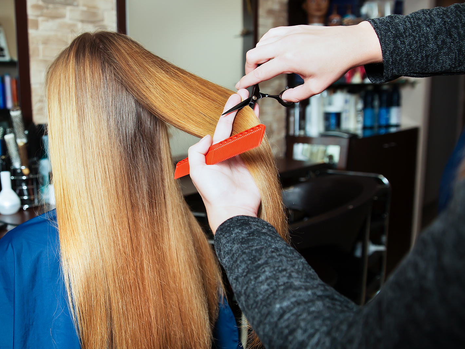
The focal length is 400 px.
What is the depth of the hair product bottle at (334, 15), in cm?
297.1
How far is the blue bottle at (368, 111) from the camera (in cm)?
340.6
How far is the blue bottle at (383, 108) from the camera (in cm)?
360.4
